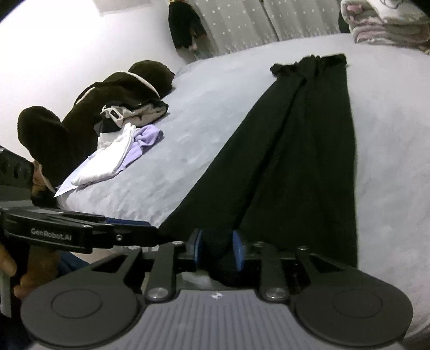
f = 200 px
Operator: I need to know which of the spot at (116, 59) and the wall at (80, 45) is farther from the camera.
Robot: spot at (116, 59)
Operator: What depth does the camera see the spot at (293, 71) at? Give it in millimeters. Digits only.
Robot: 412
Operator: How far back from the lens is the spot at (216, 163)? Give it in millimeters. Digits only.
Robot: 229
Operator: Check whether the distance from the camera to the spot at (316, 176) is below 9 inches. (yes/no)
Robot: Yes.
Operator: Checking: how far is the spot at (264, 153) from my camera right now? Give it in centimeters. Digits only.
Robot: 20.3
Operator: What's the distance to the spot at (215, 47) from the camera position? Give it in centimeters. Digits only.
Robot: 226.7
